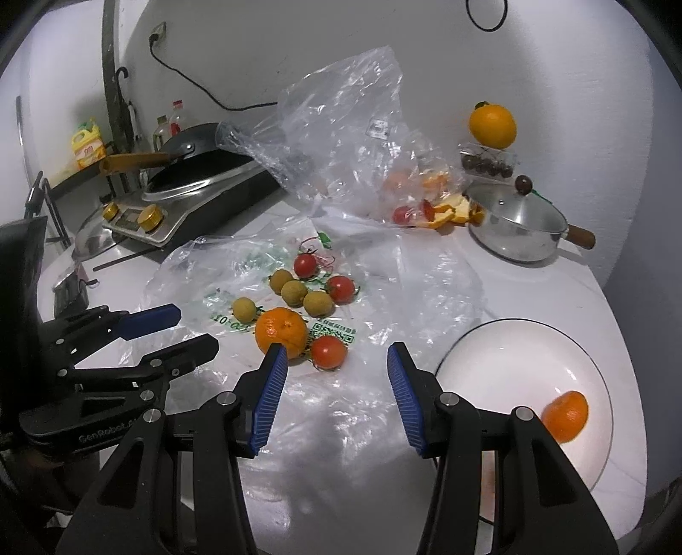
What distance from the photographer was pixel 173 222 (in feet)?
0.970

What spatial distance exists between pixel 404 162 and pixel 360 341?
256 millimetres

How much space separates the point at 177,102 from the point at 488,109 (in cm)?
83.6

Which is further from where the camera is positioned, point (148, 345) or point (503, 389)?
point (148, 345)

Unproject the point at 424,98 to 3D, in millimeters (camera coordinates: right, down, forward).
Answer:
(195, -401, 461)

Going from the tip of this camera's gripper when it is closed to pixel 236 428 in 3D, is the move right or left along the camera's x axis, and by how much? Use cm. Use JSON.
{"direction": "left", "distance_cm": 3.0}

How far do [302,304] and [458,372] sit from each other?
16.6 centimetres

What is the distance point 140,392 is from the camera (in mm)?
87

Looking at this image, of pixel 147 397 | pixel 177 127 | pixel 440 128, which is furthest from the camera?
pixel 177 127

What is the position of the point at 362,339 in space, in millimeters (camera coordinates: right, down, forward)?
(23, 54, 230)

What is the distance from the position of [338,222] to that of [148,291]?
222 millimetres

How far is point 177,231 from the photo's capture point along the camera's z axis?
0.297m

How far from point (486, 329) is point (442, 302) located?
4.7cm

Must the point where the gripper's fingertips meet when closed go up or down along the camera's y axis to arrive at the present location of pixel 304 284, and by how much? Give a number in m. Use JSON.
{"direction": "up", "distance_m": 0.031}

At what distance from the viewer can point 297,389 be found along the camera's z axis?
196 millimetres

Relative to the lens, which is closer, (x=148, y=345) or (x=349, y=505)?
(x=349, y=505)

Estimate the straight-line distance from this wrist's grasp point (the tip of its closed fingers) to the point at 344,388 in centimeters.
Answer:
8.1

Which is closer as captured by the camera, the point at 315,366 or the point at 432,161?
the point at 315,366

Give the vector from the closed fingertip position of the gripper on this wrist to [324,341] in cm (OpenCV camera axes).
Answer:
(-1.1, 1.4, 7.8)

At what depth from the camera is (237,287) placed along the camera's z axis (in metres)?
0.295

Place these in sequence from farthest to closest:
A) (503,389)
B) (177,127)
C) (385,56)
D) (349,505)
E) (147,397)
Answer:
1. (177,127)
2. (385,56)
3. (503,389)
4. (349,505)
5. (147,397)

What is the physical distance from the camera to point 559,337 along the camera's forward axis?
172mm

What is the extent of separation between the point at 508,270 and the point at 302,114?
0.344 m

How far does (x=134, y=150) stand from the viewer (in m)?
0.747

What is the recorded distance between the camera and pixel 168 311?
0.576 feet

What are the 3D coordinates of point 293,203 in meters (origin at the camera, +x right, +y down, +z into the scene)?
(-0.083, -0.143, 0.483)

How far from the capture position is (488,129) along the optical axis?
14.15 inches
